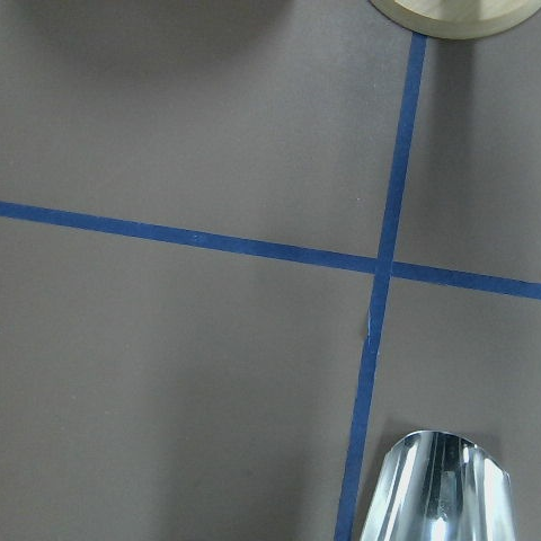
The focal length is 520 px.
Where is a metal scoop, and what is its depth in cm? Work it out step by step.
Location: (440, 489)
Opposite edges: (375, 485), (510, 485)
Apparent span = 510 - 375 = 135 px
Real span ≈ 8.0 cm
Depth = focal length · real span / apparent span = 520 · 8.0 / 135 = 30.8 cm
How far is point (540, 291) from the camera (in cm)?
32.8
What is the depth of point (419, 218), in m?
0.337
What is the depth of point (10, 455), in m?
0.330
